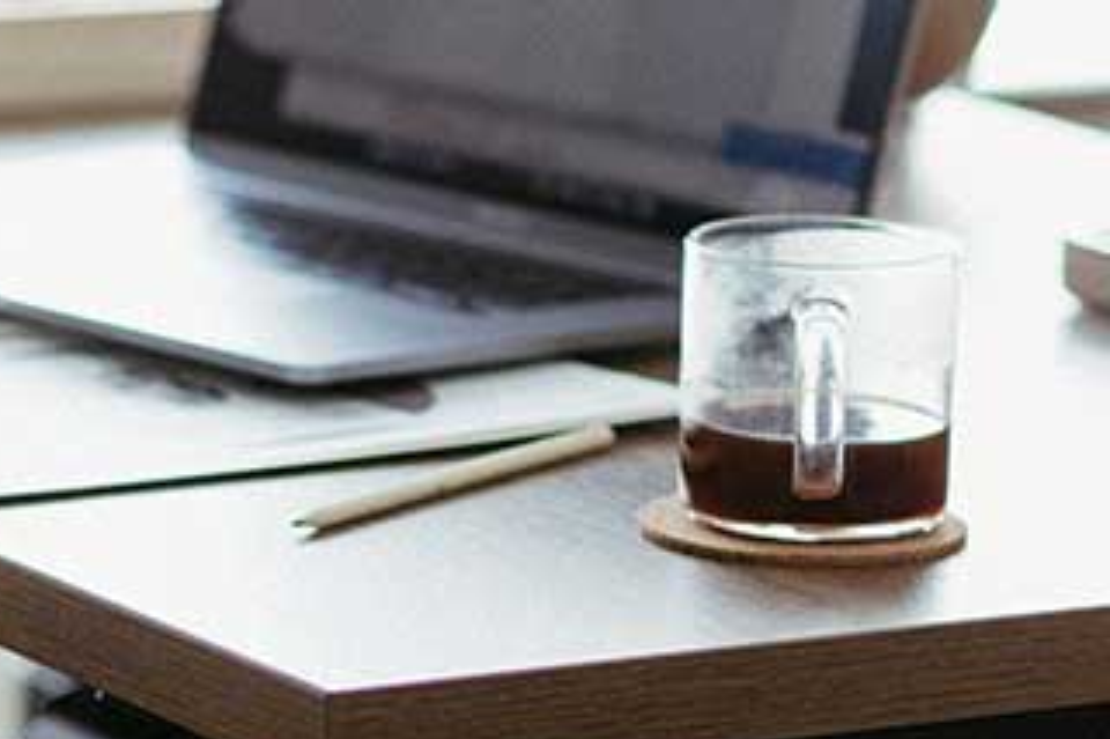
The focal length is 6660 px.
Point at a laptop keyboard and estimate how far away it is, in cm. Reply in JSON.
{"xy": [414, 261], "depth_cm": 256.0}
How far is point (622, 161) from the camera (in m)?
2.573
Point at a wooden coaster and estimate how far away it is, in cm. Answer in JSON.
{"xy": [792, 553], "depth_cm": 208.2}
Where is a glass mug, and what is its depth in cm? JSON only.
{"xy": [816, 379], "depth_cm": 209.3}
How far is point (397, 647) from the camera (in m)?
1.996
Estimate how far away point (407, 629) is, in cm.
201.6
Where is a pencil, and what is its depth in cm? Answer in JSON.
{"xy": [459, 480], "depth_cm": 218.9}
